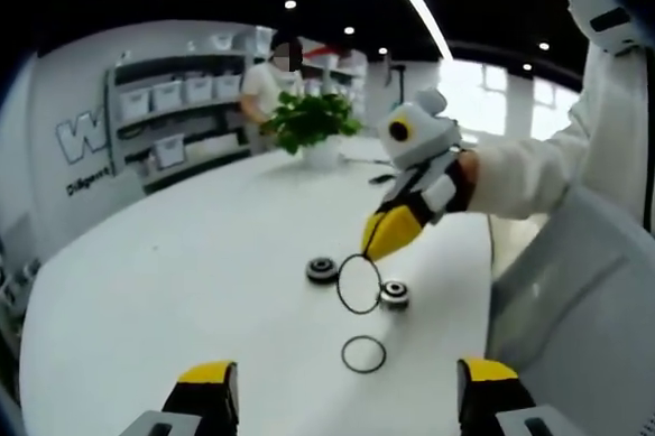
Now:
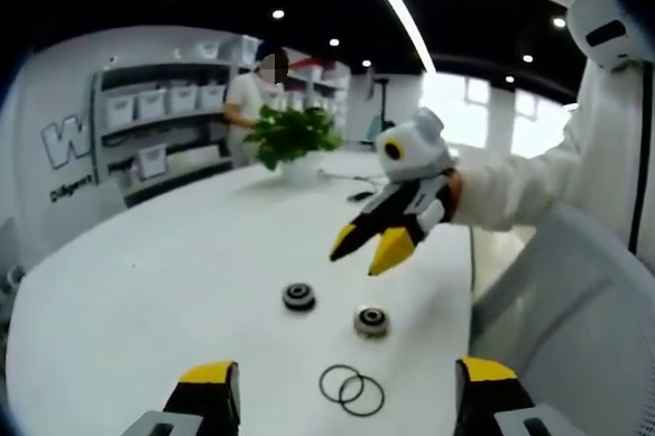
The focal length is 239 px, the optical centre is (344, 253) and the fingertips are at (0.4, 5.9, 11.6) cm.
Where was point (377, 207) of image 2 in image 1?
[400, 191]
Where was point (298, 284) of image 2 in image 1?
[321, 258]
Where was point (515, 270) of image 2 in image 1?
[532, 251]
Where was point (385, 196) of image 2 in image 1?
[406, 180]
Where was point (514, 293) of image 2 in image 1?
[532, 273]
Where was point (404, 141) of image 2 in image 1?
[410, 120]
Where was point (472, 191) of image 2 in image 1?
[489, 172]
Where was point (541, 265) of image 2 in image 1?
[557, 245]
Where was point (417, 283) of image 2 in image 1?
[438, 259]
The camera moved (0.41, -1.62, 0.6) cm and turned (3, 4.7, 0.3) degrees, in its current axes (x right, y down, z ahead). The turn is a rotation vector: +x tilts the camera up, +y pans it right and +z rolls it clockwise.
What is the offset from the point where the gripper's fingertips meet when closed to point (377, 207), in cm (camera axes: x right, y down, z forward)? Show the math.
Same point in image 1: (400, 191)
Lens distortion: too large to triangulate
Depth: about 27.6 cm
Right of the camera = (x - centre x) * depth / focal length = (377 - 344) * 27.6 / 239 = 3.8 cm
Down from the camera = (y - centre y) * depth / focal length = (207 - 253) * 27.6 / 239 = -5.3 cm
From the fingertips = (right, down, depth) - fingertips = (3.8, -5.3, 27.6) - (0.4, 5.9, 11.6) = (3.4, -11.2, 16.0) cm
Is that point where the fingertips would close? no
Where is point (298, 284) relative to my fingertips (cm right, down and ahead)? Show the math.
Same point in image 1: (321, 258)
Lens distortion: small
With the camera's turn undone = (321, 258) rotated by (-3, -4.7, -0.3) degrees = (301, 271)
Disparity in y = 271 - 284 = -13 px
Pixels from centre = 271 - 253 = 18 px
Depth = (focal length * move down - pixels from centre * move ahead) / disparity = (239 * (-1.62) - 18 * 0.6) / (-13) = (-387.18 - 10.8) / (-13) = -397.98 / (-13) = 30.6 cm
Right of the camera: about -6.0 cm
Down from the camera: about 4.1 cm
From the fingertips = (right, down, depth) - fingertips = (-6.0, 4.1, 30.6) - (0.4, 5.9, 11.6) = (-6.4, -1.8, 19.0) cm
Is that point where the fingertips would close? no
